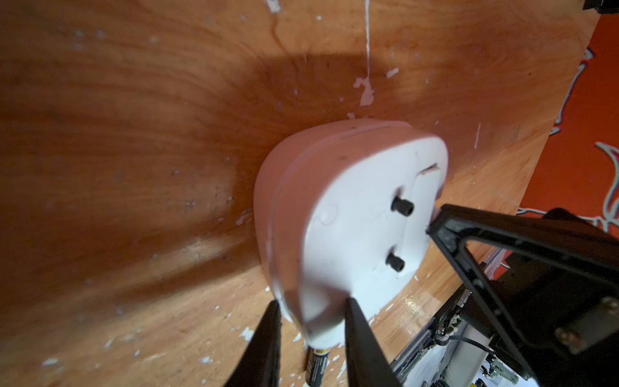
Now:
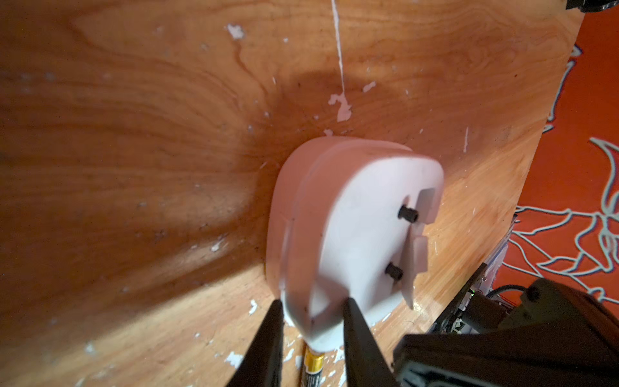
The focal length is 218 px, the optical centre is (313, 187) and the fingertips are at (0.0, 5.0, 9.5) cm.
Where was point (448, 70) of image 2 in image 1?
[467, 63]
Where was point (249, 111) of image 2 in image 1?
[280, 87]
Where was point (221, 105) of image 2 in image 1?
[254, 79]
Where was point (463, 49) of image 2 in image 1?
[482, 42]
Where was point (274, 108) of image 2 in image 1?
[303, 87]
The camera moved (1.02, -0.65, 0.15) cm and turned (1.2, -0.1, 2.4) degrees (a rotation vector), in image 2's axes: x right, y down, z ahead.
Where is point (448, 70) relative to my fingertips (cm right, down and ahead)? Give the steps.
Same point in image 1: (467, 63)
Lens distortion: small
Without the rotation = (467, 63) rotated by (-1.2, 0.1, -2.4) degrees = (461, 63)
Shift in x = 461 - 448 = 13 px
Pixels from centre = 461 - 313 = 148 px
Depth = (focal length * move right - pixels from centre * move ahead) / shift = (218 * 1.02 - 148 * 0.15) / 13 = (222.36 - 22.2) / 13 = 200.16 / 13 = 15.4 cm
Right of the camera: about 9.6 cm
Down from the camera: about -7.8 cm
From the fingertips = (right, down, depth) - fingertips = (9.6, -7.8, 15.4) - (0.0, 5.0, 9.5) = (9.6, -12.8, 5.9) cm
If I closed now, would that point be between the fingertips? no
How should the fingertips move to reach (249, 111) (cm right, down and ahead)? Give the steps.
Same point in image 1: (280, 87)
Lens distortion: small
Without the rotation = (280, 87) rotated by (-1.2, 0.1, -2.4) degrees = (277, 94)
Shift in x = 277 - 249 = 28 px
Pixels from centre = 277 - 313 = -36 px
Depth = (focal length * move right - pixels from centre * move ahead) / shift = (218 * 1.02 - (-36) * 0.15) / 28 = (222.36 - (-5.4)) / 28 = 227.76 / 28 = 8.1 cm
Right of the camera: about -2.4 cm
Down from the camera: about -2.6 cm
From the fingertips = (right, down, depth) - fingertips = (-2.4, -2.6, 8.1) - (0.0, 5.0, 9.5) = (-2.4, -7.6, -1.4) cm
If I closed now, would that point be between the fingertips? no
